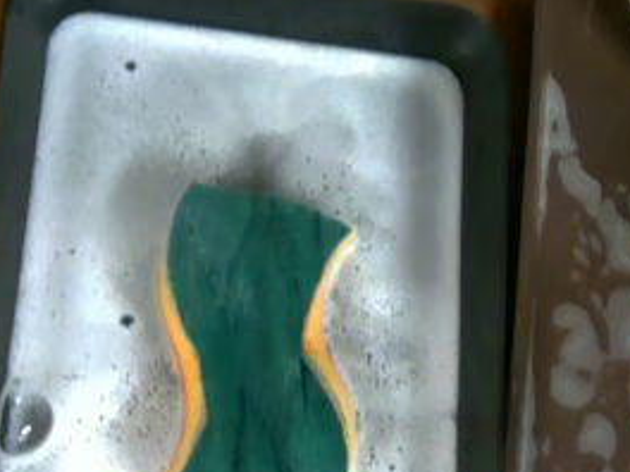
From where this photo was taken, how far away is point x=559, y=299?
About 33.2 cm.
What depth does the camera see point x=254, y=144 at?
About 32.9 cm.
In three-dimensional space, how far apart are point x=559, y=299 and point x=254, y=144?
About 14.7 cm.
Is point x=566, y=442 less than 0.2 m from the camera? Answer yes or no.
No.
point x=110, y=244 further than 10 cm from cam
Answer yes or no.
Yes.
